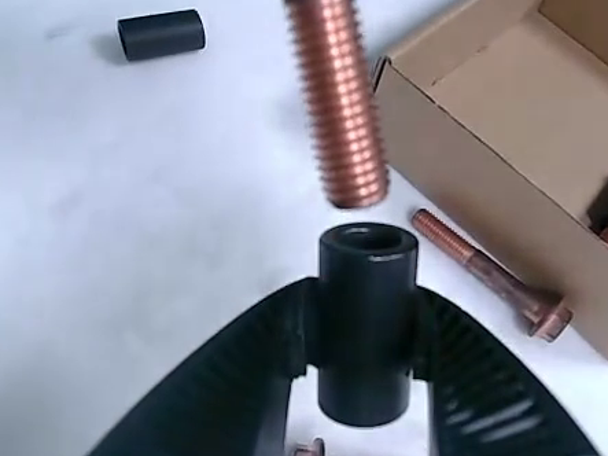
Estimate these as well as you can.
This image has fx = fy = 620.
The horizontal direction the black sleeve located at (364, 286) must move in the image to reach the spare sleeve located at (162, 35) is left.
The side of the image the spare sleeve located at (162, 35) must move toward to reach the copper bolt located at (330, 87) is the right.
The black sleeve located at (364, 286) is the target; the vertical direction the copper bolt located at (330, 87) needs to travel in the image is down.
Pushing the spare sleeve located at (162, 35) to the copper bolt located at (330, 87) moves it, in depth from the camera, closer
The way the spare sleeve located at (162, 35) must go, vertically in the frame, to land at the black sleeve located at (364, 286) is down.
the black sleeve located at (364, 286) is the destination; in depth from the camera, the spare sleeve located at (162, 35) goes closer
